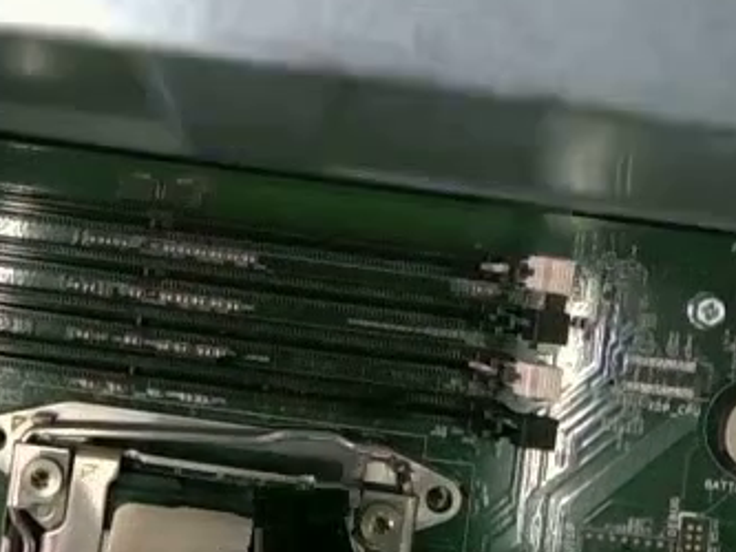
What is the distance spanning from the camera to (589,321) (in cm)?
19.6

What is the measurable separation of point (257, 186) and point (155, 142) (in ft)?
0.076

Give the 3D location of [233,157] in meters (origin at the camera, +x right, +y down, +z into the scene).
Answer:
(-0.028, -0.024, 0.178)

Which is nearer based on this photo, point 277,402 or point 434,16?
point 434,16

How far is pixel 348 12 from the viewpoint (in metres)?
0.038

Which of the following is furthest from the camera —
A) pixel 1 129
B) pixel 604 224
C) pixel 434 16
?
pixel 604 224

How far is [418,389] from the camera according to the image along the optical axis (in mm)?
189

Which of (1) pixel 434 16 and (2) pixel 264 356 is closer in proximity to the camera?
(1) pixel 434 16

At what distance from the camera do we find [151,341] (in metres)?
0.181

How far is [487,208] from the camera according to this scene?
190 millimetres

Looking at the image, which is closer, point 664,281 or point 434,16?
point 434,16

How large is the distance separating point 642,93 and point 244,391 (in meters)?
0.153

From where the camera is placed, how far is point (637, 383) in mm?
198

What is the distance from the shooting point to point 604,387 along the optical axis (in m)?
0.197

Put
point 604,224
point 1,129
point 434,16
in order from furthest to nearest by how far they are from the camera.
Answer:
point 604,224, point 1,129, point 434,16

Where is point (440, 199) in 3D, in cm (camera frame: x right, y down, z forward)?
(1.5, -1.6, 18.8)

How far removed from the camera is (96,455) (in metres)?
0.176

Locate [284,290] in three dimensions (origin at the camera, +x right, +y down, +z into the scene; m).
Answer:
(-0.018, 0.003, 0.185)

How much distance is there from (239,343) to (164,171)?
0.130 feet

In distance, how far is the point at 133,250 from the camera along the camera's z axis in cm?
18.0

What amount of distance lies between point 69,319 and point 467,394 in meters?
0.084

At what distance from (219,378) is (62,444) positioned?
35 millimetres

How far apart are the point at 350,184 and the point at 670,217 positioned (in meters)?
0.068
